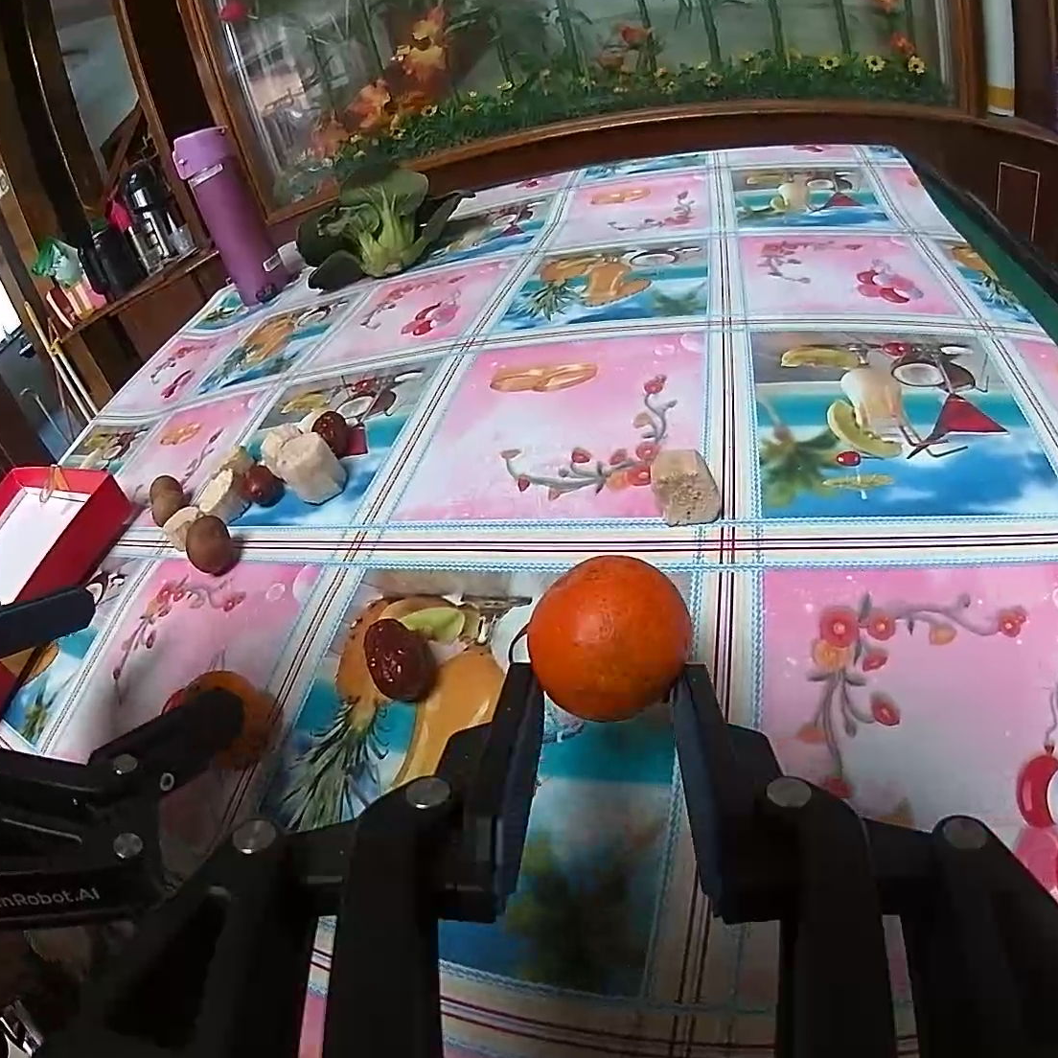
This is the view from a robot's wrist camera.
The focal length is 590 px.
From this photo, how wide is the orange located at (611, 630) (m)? 0.032 meters.
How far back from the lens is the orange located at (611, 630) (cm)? 10.5 centimeters.
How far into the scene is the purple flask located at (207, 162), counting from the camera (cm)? 41.4 centimeters.
